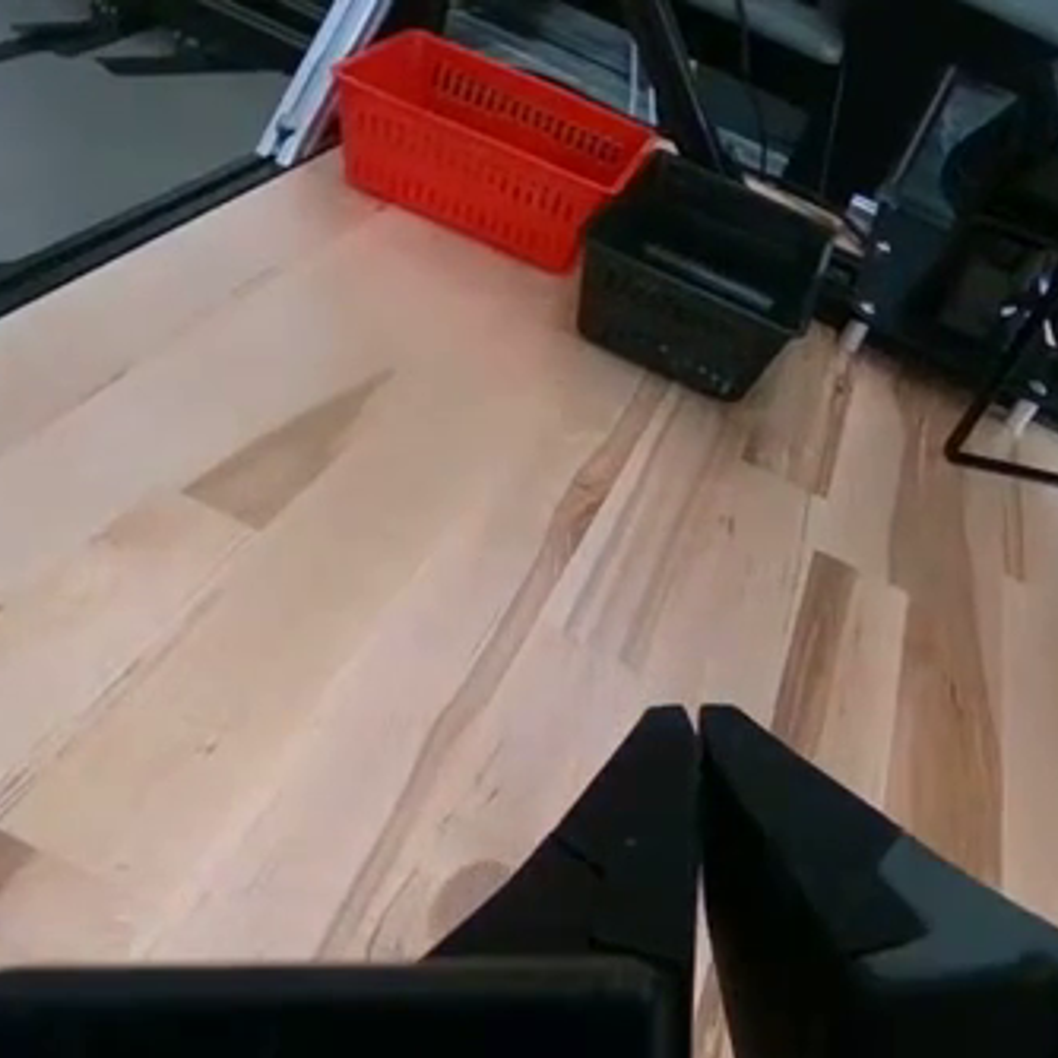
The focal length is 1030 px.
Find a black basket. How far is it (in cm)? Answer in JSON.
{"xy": [707, 254], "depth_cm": 58.5}
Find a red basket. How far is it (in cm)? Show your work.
Position in the image: (483, 147)
Opposite edges: (341, 86), (605, 201)
Size in pixels = √((605 − 341)² + (201 − 86)²) = 288 px
Real size ≈ 14.4 cm
Depth = focal length × real size / size in pixels = 1030 × 14.4 / 288 = 51.5 cm
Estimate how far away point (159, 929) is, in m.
0.240
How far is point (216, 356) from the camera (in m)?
0.402
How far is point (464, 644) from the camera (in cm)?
33.6
